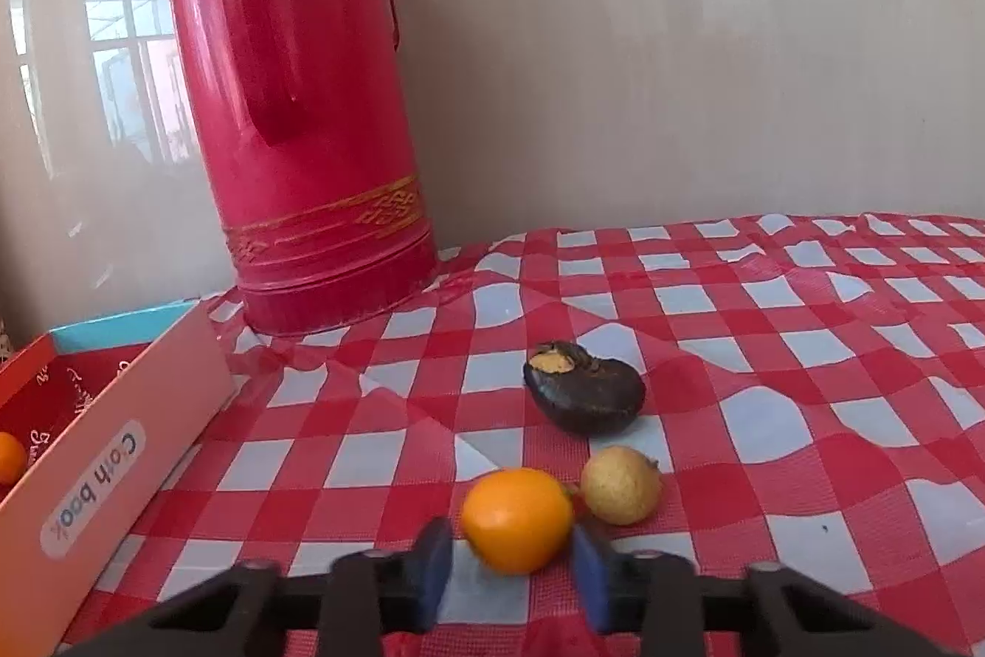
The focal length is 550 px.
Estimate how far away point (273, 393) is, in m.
0.280
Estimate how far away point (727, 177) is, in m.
0.416
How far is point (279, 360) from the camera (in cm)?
30.9
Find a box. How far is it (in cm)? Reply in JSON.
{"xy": [106, 461], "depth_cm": 18.7}
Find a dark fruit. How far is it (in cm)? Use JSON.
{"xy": [586, 398], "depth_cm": 20.1}
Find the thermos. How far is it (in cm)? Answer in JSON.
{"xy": [305, 121], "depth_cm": 26.9}
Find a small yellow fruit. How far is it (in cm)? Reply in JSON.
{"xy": [620, 486], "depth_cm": 16.2}
